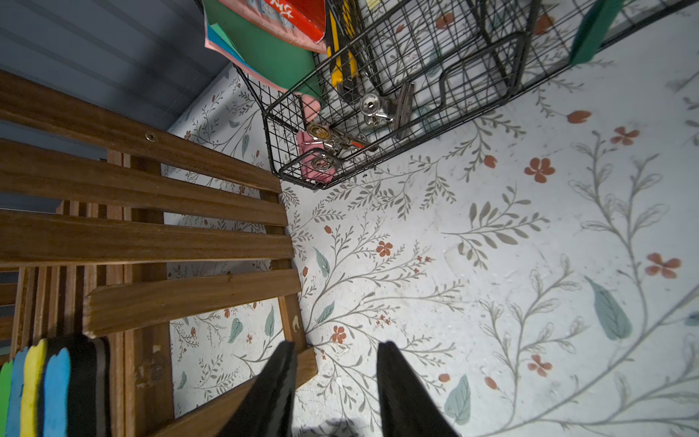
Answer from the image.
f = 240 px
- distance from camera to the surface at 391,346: 8.8cm
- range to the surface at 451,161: 20.7cm
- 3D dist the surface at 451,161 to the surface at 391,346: 16.6cm
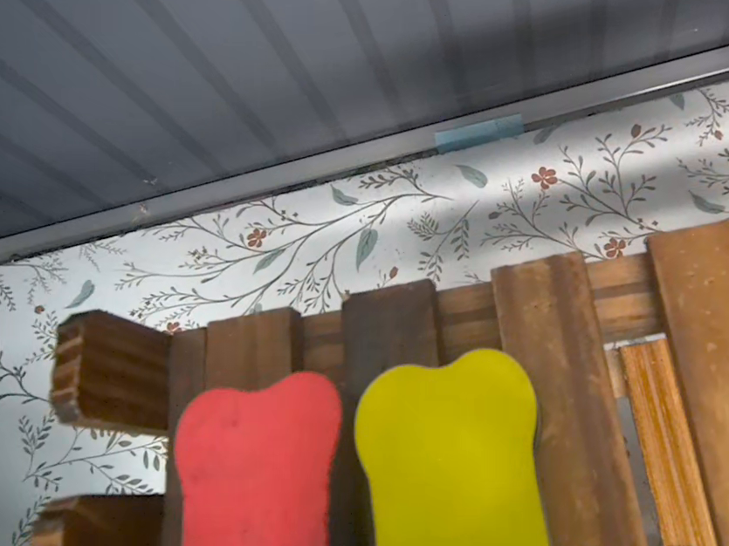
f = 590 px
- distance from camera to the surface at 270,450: 13.4cm
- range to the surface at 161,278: 52.0cm
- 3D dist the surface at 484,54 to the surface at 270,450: 37.4cm
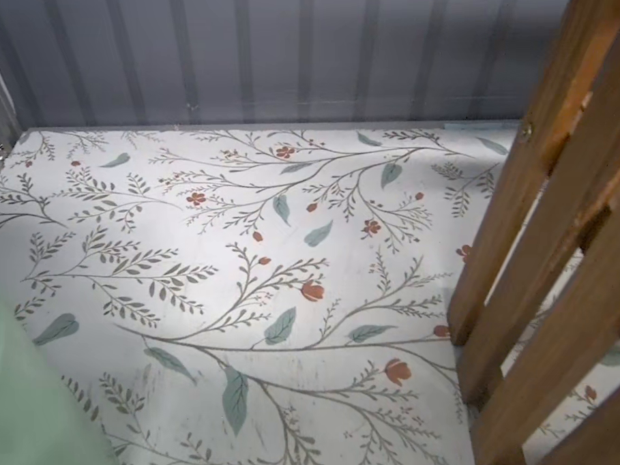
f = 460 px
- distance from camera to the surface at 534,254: 20.0cm
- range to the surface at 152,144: 41.8cm
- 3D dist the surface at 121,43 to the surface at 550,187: 38.6cm
